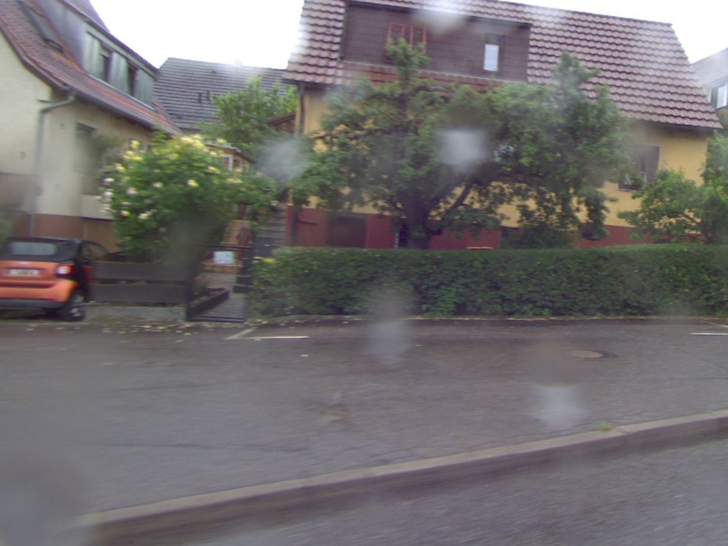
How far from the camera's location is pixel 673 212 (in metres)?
11.4

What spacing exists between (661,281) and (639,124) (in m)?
4.96

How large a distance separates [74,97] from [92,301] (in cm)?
664

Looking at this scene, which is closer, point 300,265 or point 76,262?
point 300,265

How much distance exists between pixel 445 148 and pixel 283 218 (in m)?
8.37

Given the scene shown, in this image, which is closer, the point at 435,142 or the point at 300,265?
the point at 435,142

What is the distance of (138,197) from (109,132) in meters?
5.98

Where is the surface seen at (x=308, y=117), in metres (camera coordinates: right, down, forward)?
(-1.25, -3.45, 13.81)

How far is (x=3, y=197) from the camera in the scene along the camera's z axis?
14077 millimetres

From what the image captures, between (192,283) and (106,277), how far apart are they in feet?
6.43

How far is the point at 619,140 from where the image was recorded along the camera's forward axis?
30.0ft

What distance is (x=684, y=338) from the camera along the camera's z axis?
7695mm

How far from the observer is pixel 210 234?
1246 cm

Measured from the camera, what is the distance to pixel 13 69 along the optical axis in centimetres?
1399

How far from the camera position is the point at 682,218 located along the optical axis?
11.5 meters

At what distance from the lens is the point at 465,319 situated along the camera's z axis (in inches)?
408

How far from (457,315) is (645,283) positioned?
3578 millimetres

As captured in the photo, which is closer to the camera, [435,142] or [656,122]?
[435,142]

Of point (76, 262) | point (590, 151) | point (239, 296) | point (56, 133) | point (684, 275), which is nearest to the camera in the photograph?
point (590, 151)

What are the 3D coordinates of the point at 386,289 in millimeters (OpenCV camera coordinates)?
(423, 279, 10546)

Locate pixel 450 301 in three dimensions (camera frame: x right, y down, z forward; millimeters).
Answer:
(1576, 497, 10562)

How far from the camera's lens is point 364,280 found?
10658 mm

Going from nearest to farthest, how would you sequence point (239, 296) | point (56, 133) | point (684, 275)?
1. point (684, 275)
2. point (239, 296)
3. point (56, 133)
